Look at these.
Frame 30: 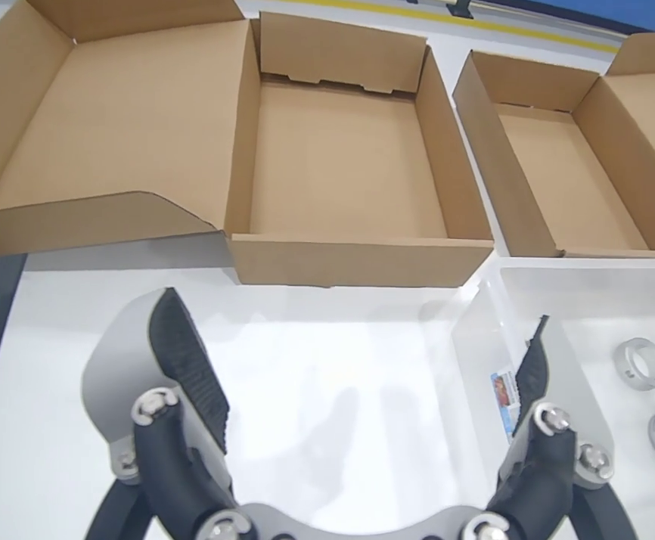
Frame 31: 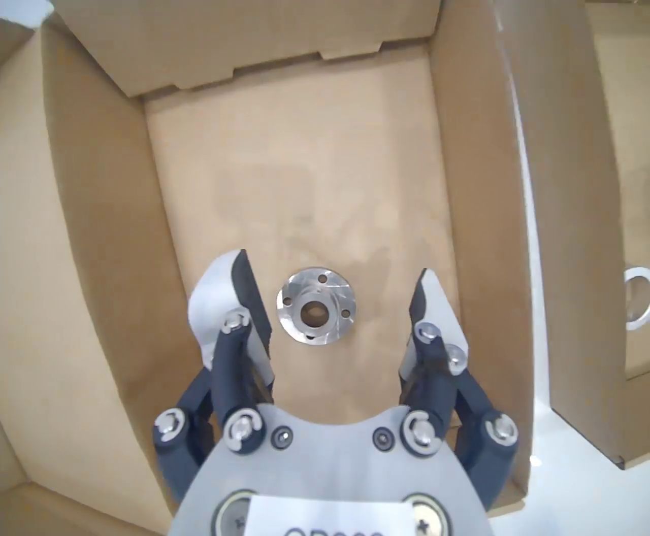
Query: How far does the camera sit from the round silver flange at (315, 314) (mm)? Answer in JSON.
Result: {"value_mm": 175}
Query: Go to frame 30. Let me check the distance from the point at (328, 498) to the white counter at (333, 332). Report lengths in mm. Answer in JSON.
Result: {"value_mm": 127}
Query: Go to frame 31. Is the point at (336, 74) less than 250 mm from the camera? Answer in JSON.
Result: {"value": true}
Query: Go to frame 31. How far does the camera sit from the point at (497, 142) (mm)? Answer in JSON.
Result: {"value_mm": 120}
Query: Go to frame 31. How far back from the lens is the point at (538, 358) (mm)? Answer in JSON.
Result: {"value_mm": 178}
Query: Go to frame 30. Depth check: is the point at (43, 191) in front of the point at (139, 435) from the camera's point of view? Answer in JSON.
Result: {"value": false}
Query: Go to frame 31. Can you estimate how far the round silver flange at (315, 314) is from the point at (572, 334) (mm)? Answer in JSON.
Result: {"value_mm": 177}
